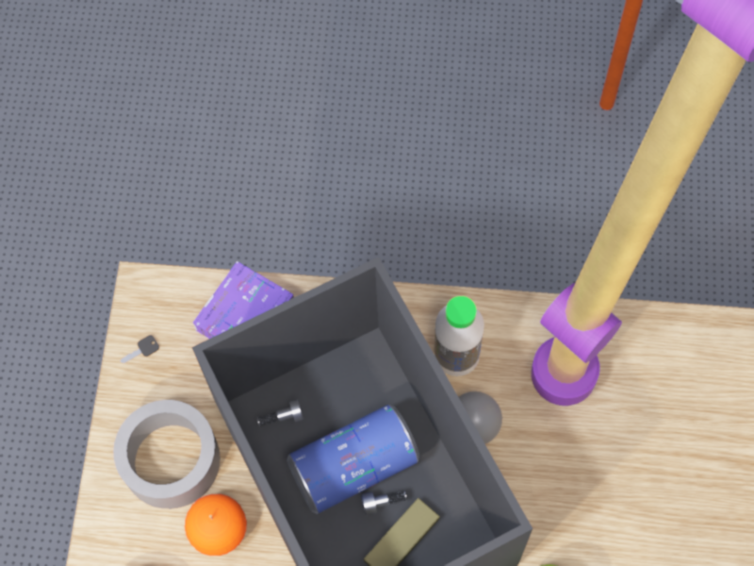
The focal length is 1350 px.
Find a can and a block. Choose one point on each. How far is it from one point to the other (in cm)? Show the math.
Can: pixel (353, 458), depth ~ 134.4 cm
Block: pixel (402, 536), depth ~ 136.3 cm
Difference across the image ~ 9.4 cm
Depth difference = 136.3 - 134.4 = 1.9 cm
Total distance = sqrt(difference across the image**2 + depth difference**2) = sqrt(9.4**2 + 1.9**2) = 9.6 cm
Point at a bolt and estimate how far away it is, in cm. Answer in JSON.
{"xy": [283, 414], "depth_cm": 141.3}
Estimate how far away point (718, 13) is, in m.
0.89
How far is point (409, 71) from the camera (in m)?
2.65
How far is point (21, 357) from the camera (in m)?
2.44
